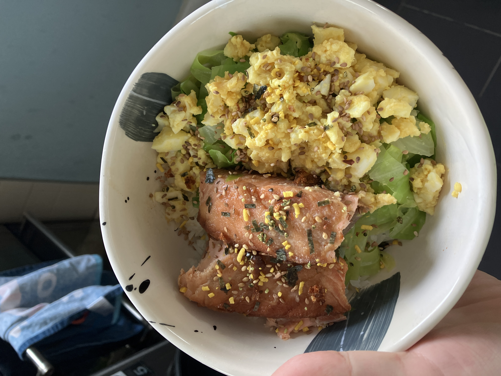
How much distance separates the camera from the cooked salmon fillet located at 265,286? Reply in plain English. Depth: 0.177 metres.
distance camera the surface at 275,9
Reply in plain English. Somewhere near 0.161 metres.
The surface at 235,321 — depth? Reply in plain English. 0.187 metres.
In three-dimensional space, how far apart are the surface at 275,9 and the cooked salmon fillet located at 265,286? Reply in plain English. Best guess: 0.112 metres.
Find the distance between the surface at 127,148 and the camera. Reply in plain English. Roughly 0.174 metres.
